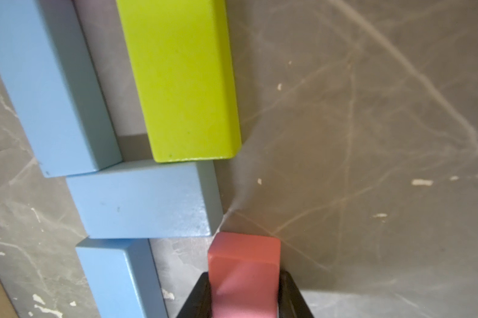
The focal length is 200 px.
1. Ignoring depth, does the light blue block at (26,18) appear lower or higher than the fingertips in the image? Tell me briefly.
The light blue block at (26,18) is higher in the image.
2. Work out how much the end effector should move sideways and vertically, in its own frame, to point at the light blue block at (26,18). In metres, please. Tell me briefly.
Move the gripper 0.07 metres left and 0.10 metres up.
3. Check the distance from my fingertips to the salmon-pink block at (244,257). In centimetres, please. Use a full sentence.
The gap between the jaw tips and the salmon-pink block at (244,257) is about 2 centimetres.
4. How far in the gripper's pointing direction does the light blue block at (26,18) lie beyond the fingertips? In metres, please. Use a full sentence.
Projected onto the approach axis, the distance from the fingertips to the light blue block at (26,18) comes to 0.02 metres.
